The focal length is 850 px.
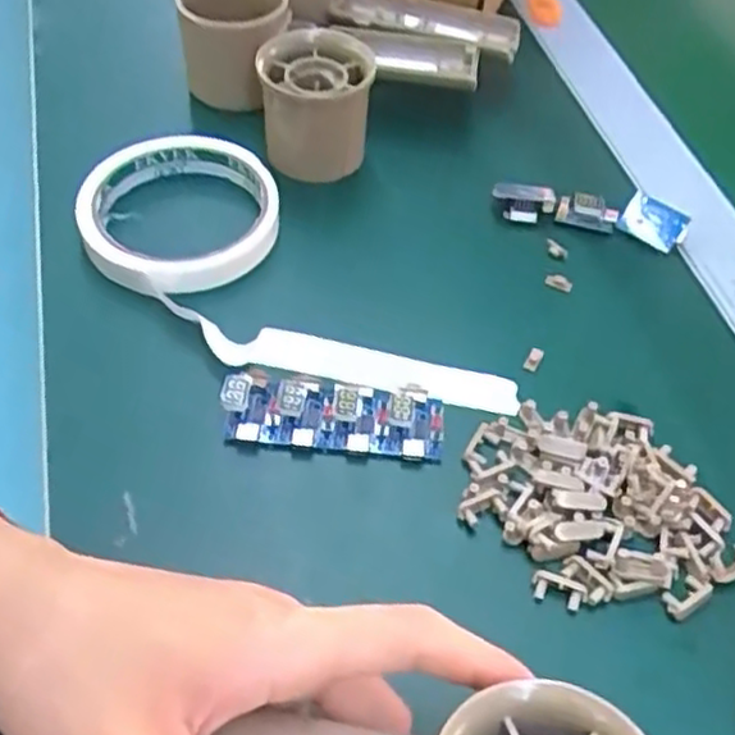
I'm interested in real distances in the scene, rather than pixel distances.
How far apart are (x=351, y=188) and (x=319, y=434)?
0.146 m

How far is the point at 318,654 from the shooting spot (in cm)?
22.5

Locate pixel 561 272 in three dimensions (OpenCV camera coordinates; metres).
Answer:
(0.091, -0.045, 0.398)

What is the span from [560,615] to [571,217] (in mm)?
199

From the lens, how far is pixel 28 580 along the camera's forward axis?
0.234 meters

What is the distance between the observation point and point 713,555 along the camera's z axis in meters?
0.310

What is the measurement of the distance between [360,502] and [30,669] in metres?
0.140

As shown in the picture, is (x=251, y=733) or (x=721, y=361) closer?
(x=251, y=733)

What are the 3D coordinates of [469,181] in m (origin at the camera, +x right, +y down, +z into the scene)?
(0.051, -0.093, 0.426)

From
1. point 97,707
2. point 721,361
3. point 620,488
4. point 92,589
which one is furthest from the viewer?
point 721,361

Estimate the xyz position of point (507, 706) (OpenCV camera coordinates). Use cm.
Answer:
(3.8, 9.1, 22.8)

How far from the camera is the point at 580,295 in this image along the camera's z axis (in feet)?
1.273

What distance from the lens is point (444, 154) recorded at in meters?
0.437

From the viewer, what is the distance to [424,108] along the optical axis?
0.445 meters

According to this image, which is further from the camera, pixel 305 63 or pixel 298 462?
pixel 305 63

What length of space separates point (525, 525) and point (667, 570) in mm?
51

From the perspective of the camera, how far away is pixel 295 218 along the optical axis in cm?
41.0

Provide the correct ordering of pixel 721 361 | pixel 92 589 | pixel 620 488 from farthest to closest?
pixel 721 361 → pixel 620 488 → pixel 92 589

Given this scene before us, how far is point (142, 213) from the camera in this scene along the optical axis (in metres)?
0.404

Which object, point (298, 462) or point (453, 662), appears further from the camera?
point (298, 462)

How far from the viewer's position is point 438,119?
17.56 inches

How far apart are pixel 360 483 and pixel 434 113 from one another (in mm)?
216

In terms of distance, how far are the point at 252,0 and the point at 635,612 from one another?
33.9 centimetres
